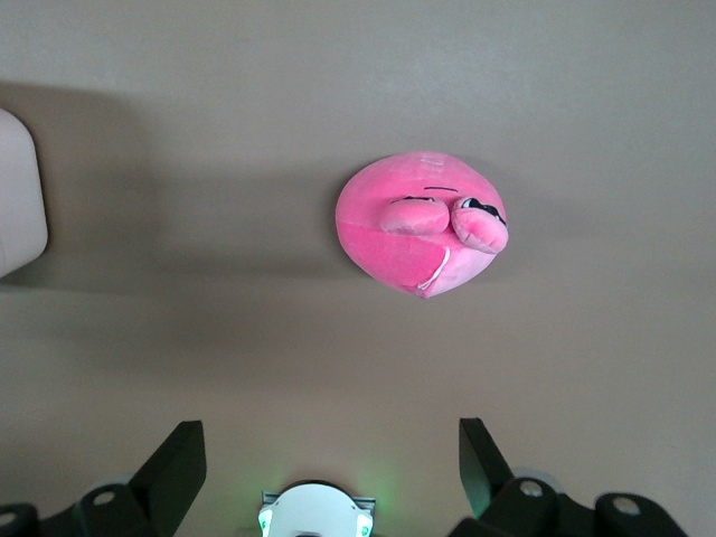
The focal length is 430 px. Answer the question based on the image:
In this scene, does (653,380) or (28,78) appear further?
(653,380)

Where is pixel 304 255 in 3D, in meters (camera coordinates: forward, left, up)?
(0.570, 0.073, 0.019)

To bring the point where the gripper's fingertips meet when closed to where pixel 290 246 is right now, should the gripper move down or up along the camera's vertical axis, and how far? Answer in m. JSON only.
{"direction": "up", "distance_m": 0.091}

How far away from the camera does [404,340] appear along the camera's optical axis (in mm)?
607

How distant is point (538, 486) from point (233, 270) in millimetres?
525

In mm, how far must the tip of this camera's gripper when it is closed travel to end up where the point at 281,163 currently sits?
423

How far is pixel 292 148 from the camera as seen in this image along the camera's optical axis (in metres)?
0.525

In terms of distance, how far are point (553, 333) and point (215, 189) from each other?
1.611ft

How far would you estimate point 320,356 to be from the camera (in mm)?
619

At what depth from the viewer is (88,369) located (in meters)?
0.638

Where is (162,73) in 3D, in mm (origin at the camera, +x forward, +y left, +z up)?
(500, 231, 230)

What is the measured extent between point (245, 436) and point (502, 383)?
1.310 ft

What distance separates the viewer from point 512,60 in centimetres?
48.6

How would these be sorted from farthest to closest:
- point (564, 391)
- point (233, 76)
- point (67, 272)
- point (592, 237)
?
point (564, 391) → point (67, 272) → point (592, 237) → point (233, 76)

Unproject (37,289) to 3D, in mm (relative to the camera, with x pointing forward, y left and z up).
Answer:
(596, 449, -26)

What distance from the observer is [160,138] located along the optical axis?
525mm

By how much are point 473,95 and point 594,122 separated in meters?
0.147

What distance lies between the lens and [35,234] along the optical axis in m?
0.530

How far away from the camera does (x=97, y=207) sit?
55.6 cm

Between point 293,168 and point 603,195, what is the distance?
38.4cm

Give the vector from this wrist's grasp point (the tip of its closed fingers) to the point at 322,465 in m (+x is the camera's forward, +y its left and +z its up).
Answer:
(0.522, 0.050, -0.251)

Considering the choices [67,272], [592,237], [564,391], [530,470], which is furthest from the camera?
[530,470]

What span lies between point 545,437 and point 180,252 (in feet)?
1.956

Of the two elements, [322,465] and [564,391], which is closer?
[564,391]

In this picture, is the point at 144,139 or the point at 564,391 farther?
the point at 564,391

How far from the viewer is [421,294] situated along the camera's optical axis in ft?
1.501

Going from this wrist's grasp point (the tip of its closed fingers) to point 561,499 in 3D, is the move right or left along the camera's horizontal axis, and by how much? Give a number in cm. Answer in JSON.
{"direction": "right", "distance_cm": 5.8}
